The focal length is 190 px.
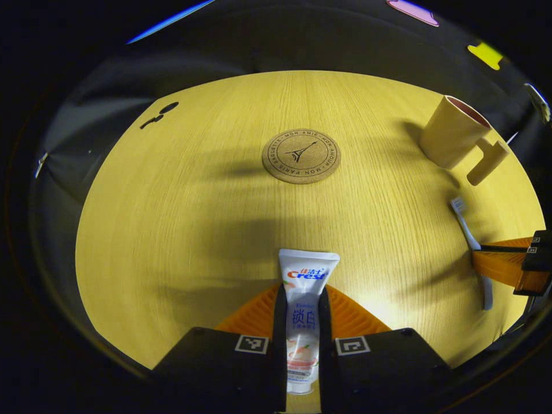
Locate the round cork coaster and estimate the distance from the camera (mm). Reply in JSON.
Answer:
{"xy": [302, 156], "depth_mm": 189}

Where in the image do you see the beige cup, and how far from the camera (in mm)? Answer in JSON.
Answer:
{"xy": [451, 137], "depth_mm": 122}

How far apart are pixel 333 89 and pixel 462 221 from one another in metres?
0.33

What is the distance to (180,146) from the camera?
0.754 ft

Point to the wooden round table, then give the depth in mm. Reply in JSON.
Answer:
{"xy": [179, 218], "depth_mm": 174}

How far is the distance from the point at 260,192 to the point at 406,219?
0.14 metres

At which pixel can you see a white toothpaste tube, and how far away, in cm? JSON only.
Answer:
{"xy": [305, 276], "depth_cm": 12.2}

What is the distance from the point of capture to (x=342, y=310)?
0.09 m

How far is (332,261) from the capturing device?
4.95 inches

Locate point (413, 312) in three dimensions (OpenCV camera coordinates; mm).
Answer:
(114, 106, 101)

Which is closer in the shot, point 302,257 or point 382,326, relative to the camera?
point 382,326

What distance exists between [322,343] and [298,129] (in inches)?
9.40

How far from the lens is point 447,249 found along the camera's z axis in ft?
0.38

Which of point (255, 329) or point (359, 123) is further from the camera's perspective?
point (359, 123)

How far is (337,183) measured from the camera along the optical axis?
169mm

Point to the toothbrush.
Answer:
(472, 239)

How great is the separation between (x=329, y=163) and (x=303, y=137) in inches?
2.17

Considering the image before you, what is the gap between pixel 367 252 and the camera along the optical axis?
13.5 cm

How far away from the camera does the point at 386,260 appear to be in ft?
0.42

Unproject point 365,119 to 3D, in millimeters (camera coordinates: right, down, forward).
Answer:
(123, -145, 214)

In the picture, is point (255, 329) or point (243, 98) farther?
point (243, 98)

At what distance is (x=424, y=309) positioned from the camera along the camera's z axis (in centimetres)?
9.9
